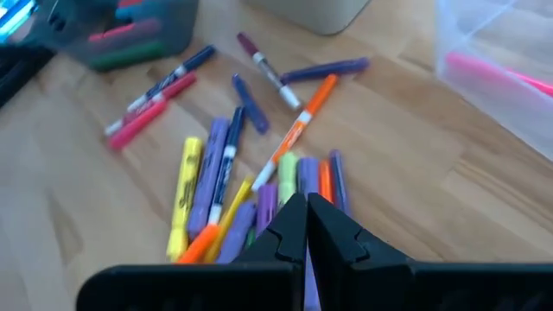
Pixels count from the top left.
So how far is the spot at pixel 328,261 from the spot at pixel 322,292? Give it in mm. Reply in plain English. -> I'd say 14 mm.
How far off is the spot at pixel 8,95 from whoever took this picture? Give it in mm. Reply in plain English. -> Roughly 463 mm from the viewpoint.
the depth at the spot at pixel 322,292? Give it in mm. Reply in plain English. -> The camera is 81 mm from the spot at pixel 322,292.
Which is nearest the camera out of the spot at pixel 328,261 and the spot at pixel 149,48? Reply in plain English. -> The spot at pixel 328,261 is nearer.
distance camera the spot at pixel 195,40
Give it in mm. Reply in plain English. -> 375 mm.
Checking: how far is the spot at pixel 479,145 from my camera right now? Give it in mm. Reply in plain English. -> Close to 220 mm.
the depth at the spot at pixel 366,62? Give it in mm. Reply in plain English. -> It's roughly 276 mm from the lens.
